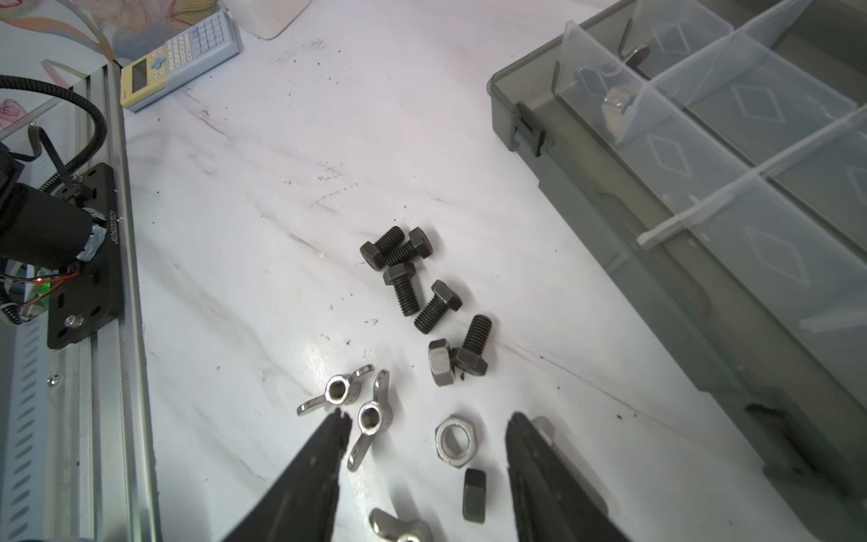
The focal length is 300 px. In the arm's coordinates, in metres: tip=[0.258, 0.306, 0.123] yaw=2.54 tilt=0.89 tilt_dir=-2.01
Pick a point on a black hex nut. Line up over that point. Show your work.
Black hex nut: pixel (474, 477)
Going straight down, the gripper lands at: (454, 411)
Offset right in the image ~ 0.011 m
Offset up in the image ~ -0.030 m
Image right, in the arm's axes = (cos(yaw), sin(yaw)) = (cos(2.54), sin(2.54)) = (-0.824, 0.566)
Image up, in the arm's axes = (-sin(yaw), cos(yaw)) = (-0.566, -0.824)
Move = offset right * image right + offset up * image up = 0.011 * (-0.824, 0.566) + (-0.030) * (-0.566, -0.824) = (0.008, 0.031) m
Goal = tip + move = (0.258, 0.306) + (0.008, 0.031) = (0.266, 0.337) m
Length of the move = sqrt(0.008**2 + 0.031**2) = 0.032 m
Lined up before the move (within 0.02 m)? 0.032 >= 0.02, so no
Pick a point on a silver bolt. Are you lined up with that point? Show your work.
Silver bolt: pixel (73, 320)
Going straight down, the gripper lands at: (454, 411)
Offset right in the image ~ -0.340 m
Offset up in the image ~ 0.067 m
Image right, in the arm's axes = (cos(yaw), sin(yaw)) = (cos(2.54), sin(2.54)) = (-0.824, 0.566)
Image up, in the arm's axes = (-sin(yaw), cos(yaw)) = (-0.566, -0.824)
Move = offset right * image right + offset up * image up = -0.340 * (-0.824, 0.566) + 0.067 * (-0.566, -0.824) = (0.242, -0.248) m
Goal = tip + move = (0.258, 0.306) + (0.242, -0.248) = (0.500, 0.058) m
Length of the move = sqrt(0.242**2 + (-0.248)**2) = 0.347 m
Lined up (within 0.02 m)? 0.347 >= 0.02, so no
